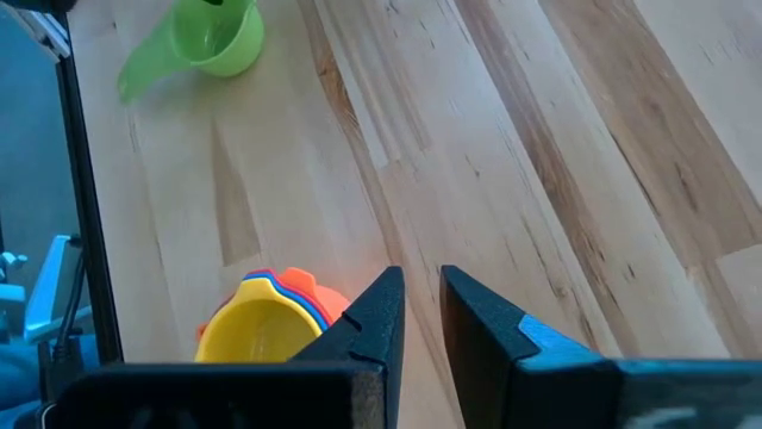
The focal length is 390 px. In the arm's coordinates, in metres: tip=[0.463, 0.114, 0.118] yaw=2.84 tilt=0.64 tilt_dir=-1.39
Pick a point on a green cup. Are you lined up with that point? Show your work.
Green cup: pixel (207, 36)
Spot straight below the gripper: (474, 287)
Offset right in the image ~ -0.191 m
Offset up in the image ~ 0.188 m
Image right, in the arm's axes = (cos(yaw), sin(yaw)) = (cos(2.84), sin(2.84)) = (-0.955, 0.297)
Image up, in the arm's axes = (-sin(yaw), cos(yaw)) = (-0.297, -0.955)
Move = offset right * image right + offset up * image up = -0.191 * (-0.955, 0.297) + 0.188 * (-0.297, -0.955) = (0.127, -0.236) m
Target = tip + move = (0.463, 0.114) + (0.127, -0.236) = (0.590, -0.122) m
Length of the move = sqrt(0.127**2 + (-0.236)**2) = 0.268 m
Lined up (within 0.02 m)? 0.268 >= 0.02, so no
